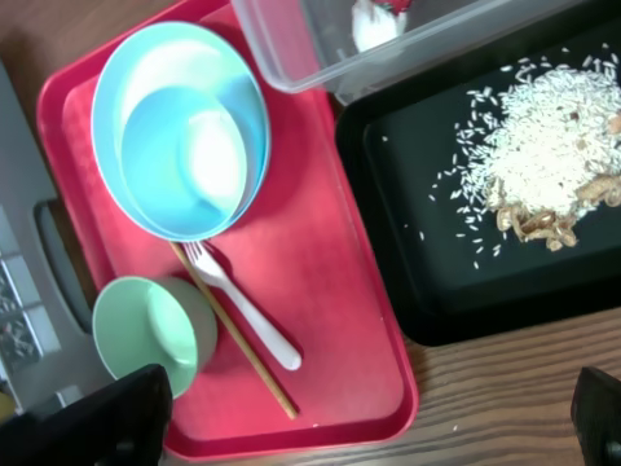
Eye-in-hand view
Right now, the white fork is 32.9 cm from the gripper tips.
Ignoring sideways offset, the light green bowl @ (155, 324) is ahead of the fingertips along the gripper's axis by 27.3 cm.
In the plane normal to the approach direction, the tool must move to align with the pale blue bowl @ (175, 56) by 16.8 cm left and 6.0 cm up.
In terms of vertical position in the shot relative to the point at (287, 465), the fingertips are further up.
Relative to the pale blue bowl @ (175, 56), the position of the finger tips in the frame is lower.
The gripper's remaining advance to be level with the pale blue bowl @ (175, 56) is 31.0 cm.
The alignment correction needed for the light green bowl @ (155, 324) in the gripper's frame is 22.0 cm left and 19.0 cm down.
